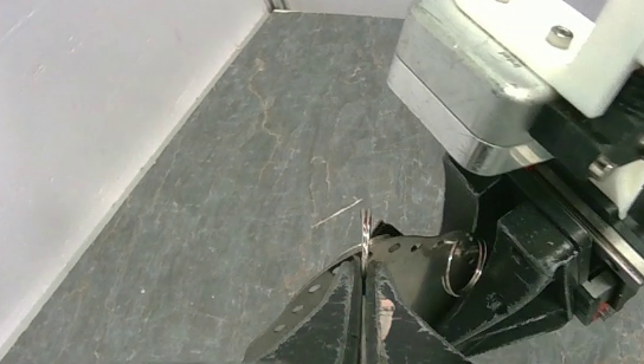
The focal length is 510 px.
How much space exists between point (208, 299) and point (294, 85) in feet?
1.158

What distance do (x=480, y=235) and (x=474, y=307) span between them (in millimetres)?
28

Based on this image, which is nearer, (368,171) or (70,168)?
(368,171)

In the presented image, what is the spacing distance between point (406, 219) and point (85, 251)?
427mm

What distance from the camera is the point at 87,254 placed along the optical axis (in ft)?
2.283

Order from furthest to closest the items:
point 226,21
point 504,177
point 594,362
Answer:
point 226,21 → point 594,362 → point 504,177

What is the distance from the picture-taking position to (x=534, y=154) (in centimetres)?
15.9

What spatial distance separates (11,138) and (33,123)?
0.102ft

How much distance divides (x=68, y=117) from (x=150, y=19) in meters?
0.186

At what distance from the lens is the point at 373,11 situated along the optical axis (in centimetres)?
88.4

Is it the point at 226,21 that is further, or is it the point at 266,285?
the point at 226,21

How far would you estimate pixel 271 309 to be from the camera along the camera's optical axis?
1.846ft

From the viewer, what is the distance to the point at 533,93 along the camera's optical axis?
0.145 meters

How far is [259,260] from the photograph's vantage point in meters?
0.608

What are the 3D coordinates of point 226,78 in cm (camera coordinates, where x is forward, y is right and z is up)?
(84.8, -15.0, 16.5)

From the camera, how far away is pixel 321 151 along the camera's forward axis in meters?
0.688

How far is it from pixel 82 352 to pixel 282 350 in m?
0.603

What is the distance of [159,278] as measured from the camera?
25.02 inches

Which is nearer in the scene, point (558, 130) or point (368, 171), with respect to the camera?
point (558, 130)

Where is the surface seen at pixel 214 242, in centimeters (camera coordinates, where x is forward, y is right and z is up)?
(64.4, -13.0, -7.6)

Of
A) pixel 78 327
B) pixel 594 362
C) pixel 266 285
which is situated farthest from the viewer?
pixel 78 327

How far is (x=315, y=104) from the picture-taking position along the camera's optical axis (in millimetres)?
750

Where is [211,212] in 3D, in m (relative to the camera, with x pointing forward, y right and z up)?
(0.678, -0.141, -0.040)
